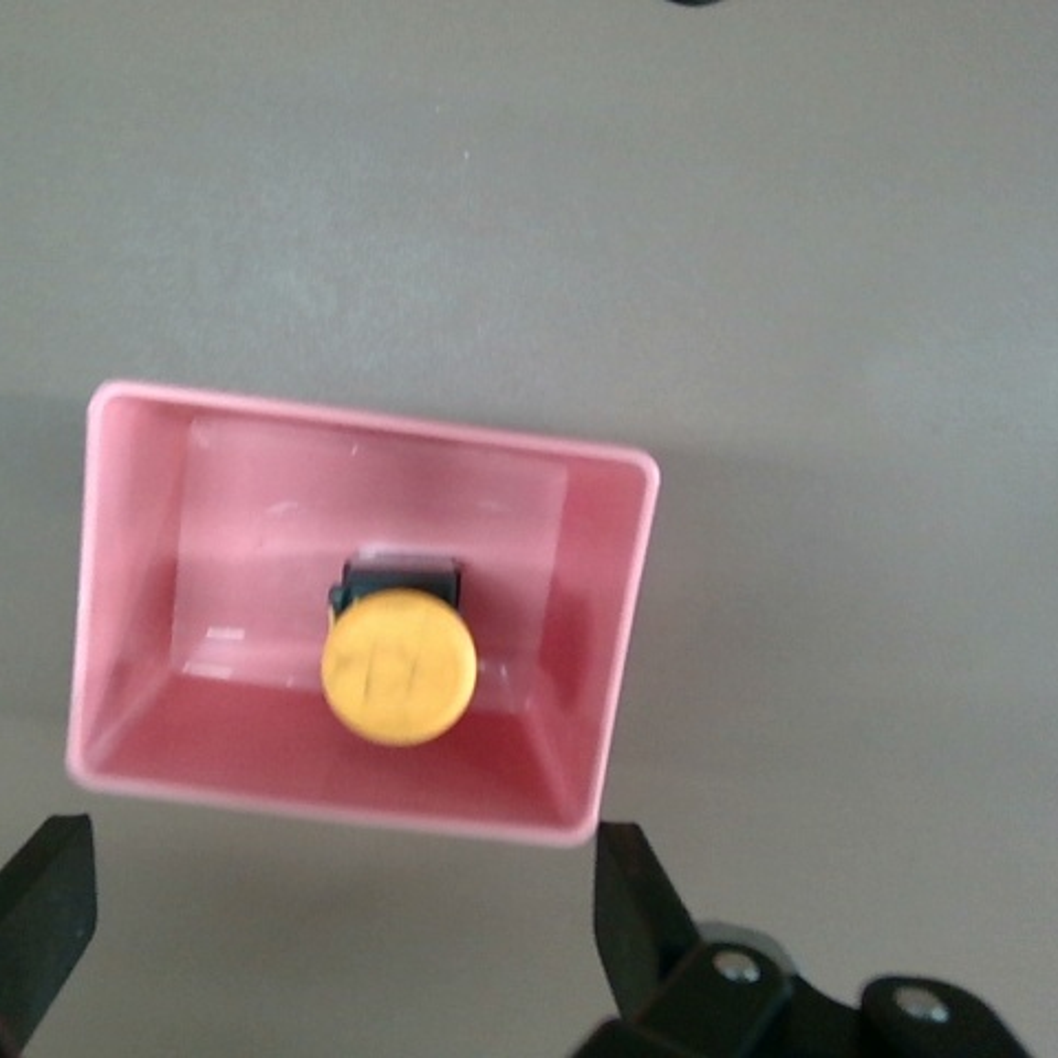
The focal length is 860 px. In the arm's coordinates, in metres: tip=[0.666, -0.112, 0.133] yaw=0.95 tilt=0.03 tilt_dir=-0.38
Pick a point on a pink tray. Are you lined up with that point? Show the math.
Pink tray: pixel (230, 505)
Spot straight below the gripper: (362, 740)
Gap right in the image ≈ -0.045 m
Gap up in the image ≈ 0.051 m
Image right, in the arm's axes = (cos(yaw), sin(yaw)) = (cos(0.95), sin(0.95)) = (0.582, 0.813)
Image up, in the arm's axes = (-sin(yaw), cos(yaw)) = (-0.813, 0.582)
Move = gap right * image right + gap up * image up = -0.045 * (0.582, 0.813) + 0.051 * (-0.813, 0.582) = (-0.068, -0.007) m
New position = tip + move = (0.666, -0.112) + (-0.068, -0.007) = (0.598, -0.119) m
Distance to move = sqrt((-0.068)^2 + (-0.007)^2) = 0.068 m
Lined up (within 0.02 m)? 0.068 >= 0.02, so no
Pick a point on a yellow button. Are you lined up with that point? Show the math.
Yellow button: pixel (400, 655)
Spot straight below the gripper: (362, 740)
Gap right in the image ≈ 0.010 m
Gap up in the image ≈ 0.023 m
Image right, in the arm's axes = (cos(yaw), sin(yaw)) = (cos(0.95), sin(0.95)) = (0.582, 0.813)
Image up, in the arm's axes = (-sin(yaw), cos(yaw)) = (-0.813, 0.582)
Move = gap right * image right + gap up * image up = 0.010 * (0.582, 0.813) + 0.023 * (-0.813, 0.582) = (-0.013, 0.022) m
New position = tip + move = (0.666, -0.112) + (-0.013, 0.022) = (0.653, -0.090) m
Distance to move = sqrt((-0.013)^2 + 0.022^2) = 0.026 m
Lined up (within 0.02 m)? 0.026 >= 0.02, so no
